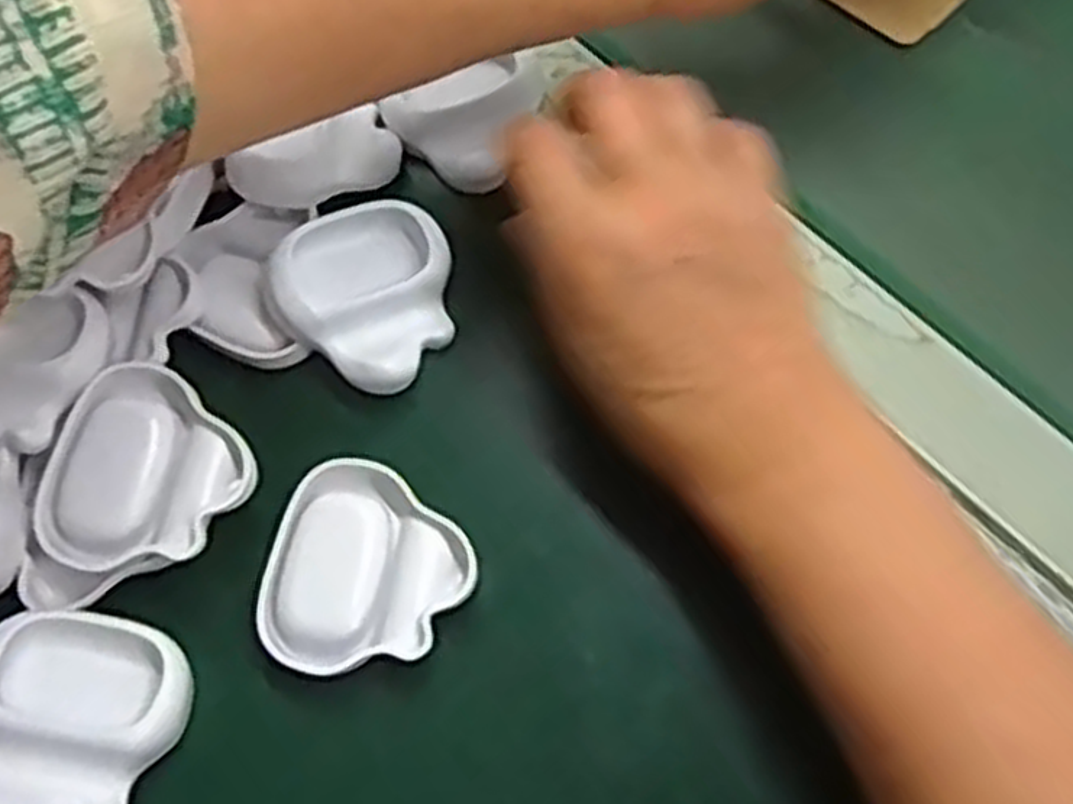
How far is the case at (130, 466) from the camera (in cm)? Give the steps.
Edge pixels: (39, 481), (256, 481)
Actual size ≈ 6.9 cm
Size in the image = 256 − 39 = 217 px
Focal length ≈ 1090 px
Distance = focal length × actual size ÷ size in the image = 1090 × 6.9 ÷ 217 = 34.7 cm
